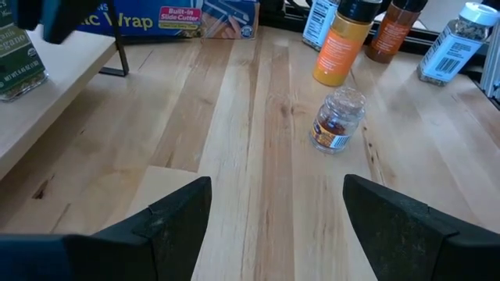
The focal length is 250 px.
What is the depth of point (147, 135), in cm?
24.8
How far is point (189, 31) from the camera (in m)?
0.376
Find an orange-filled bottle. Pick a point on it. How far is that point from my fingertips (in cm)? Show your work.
Where the fingertips would meet: pixel (275, 187), depth ≈ 11.0 cm
Orange-filled bottle: pixel (333, 50), depth ≈ 31.9 cm
Forward = object depth − fingertip depth = 31.9 − 11.0 = 20.9 cm
Right of the fingertips ≈ 9.4 cm
Down from the fingertips ≈ -13.6 cm
Straight-line distance = √(forward² + right² + down²) = √(20.9² + 9.4² + (-13.6)²) = 26.6 cm
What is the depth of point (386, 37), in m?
0.392
